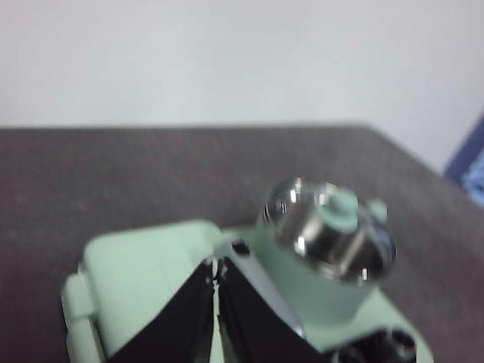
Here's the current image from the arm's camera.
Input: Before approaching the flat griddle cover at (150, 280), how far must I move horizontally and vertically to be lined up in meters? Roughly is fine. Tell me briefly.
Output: Approximately 0.07 meters to the left and 0.16 meters down.
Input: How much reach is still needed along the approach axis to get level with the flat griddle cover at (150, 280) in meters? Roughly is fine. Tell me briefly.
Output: 0.23 meters.
